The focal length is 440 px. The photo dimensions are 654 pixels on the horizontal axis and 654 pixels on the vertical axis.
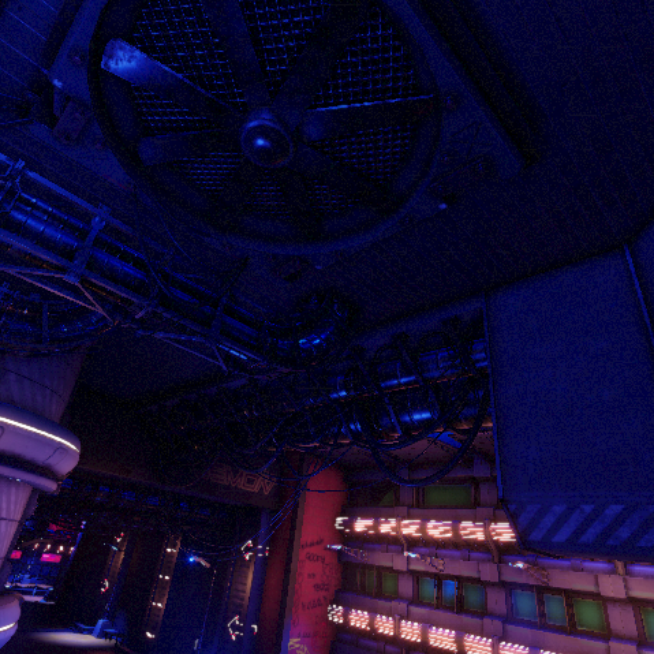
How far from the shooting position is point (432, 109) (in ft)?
18.4

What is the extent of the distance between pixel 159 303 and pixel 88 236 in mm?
1525

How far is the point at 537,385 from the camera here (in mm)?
8700

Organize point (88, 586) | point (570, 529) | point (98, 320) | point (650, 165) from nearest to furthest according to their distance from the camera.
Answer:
point (650, 165)
point (570, 529)
point (98, 320)
point (88, 586)

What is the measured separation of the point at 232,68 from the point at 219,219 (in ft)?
8.78

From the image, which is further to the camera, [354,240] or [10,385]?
[10,385]

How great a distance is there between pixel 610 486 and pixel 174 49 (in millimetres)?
9066

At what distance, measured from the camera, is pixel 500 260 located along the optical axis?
937 centimetres

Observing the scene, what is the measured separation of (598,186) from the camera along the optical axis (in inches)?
293

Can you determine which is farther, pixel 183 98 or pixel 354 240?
pixel 354 240

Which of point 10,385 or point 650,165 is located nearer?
point 650,165

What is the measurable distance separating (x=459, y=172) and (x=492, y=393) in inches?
198

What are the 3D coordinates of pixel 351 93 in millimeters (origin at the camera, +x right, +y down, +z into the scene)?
(312, -3063, 5671)

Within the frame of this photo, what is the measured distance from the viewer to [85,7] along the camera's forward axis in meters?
4.50

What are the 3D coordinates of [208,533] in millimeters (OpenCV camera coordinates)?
(-7386, 12698, 26985)

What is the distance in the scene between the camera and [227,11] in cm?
474

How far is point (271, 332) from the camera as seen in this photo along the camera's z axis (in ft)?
31.9

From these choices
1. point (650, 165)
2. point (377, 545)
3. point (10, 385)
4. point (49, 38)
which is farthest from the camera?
point (377, 545)

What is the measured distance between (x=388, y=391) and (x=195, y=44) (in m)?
10.2

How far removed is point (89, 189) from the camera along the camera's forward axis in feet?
28.3

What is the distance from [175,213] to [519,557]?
2190 cm

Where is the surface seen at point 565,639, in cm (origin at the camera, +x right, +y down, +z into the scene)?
(963, 1264, 1839)

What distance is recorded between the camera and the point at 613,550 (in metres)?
7.48
